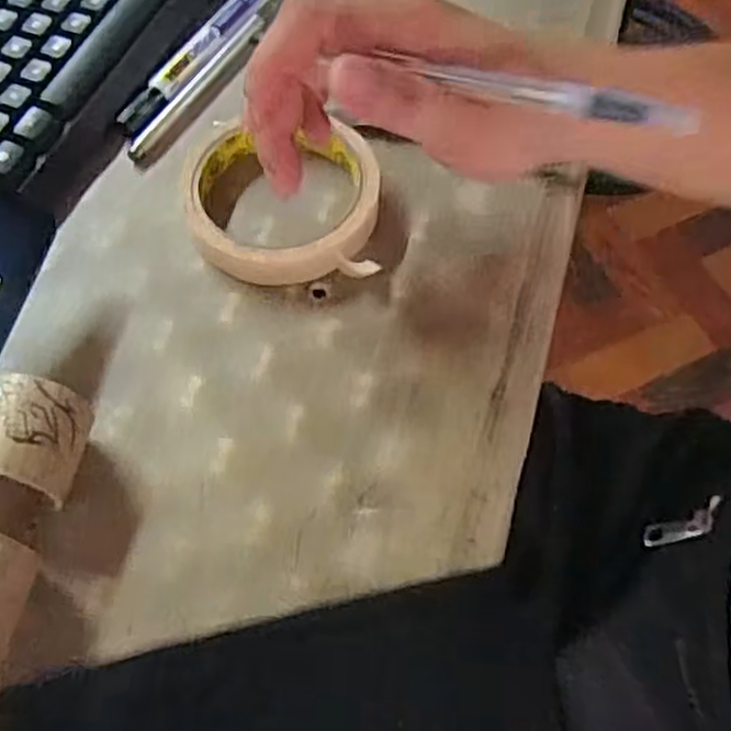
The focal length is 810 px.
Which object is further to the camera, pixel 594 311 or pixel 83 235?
pixel 594 311

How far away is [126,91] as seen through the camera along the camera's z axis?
40.5 centimetres

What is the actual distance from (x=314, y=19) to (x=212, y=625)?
0.21m

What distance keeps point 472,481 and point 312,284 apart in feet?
0.37

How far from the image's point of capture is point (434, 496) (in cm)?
32.1

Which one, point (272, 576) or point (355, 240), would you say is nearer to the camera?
point (272, 576)

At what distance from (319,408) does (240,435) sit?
0.113 ft

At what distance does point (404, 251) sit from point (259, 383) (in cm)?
9.4

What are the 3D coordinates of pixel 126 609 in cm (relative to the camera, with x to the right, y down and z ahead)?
(-8.9, 9.0, 29.6)

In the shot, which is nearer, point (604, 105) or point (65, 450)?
point (604, 105)

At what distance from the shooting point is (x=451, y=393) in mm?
342

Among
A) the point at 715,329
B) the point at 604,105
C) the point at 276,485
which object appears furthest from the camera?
the point at 715,329

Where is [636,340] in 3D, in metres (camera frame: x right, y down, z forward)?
(0.375, -0.037, 1.198)

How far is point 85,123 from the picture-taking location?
388 millimetres

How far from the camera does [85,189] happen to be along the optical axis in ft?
1.27

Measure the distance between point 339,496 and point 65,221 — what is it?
0.19 meters

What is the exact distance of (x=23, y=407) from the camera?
0.29 m

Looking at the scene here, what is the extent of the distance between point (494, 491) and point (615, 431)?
23.9 cm

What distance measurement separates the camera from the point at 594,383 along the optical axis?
1.19 m

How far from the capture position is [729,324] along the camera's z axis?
1.21 metres

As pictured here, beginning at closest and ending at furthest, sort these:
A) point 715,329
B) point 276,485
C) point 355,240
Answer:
point 276,485, point 355,240, point 715,329

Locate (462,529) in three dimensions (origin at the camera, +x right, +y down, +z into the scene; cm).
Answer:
(3.5, 6.1, 31.6)

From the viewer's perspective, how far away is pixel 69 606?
0.963ft
